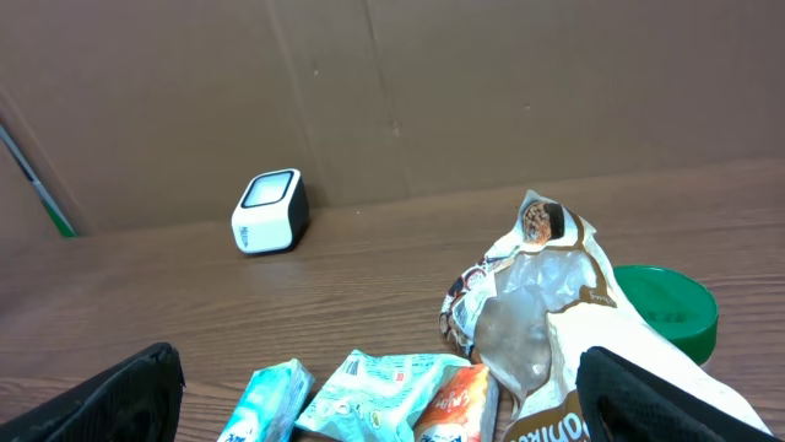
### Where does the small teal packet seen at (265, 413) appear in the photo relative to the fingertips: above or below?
The small teal packet seen at (265, 413) appears below the fingertips in the photo.

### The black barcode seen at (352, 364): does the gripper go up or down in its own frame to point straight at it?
You'd move down.

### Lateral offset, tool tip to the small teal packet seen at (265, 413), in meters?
About 0.088 m left, I think.

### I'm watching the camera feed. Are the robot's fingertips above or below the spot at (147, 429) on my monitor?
The robot's fingertips appear above the spot at (147, 429) in the 2D image.

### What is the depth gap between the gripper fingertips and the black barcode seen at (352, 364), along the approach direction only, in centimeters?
Close to 16.9 cm.

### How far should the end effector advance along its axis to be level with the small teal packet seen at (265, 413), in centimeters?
Something like 12.5 cm.

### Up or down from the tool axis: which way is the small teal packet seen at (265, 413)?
It's down in the gripper's frame.

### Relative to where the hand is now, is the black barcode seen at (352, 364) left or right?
Left for the black barcode seen at (352, 364).

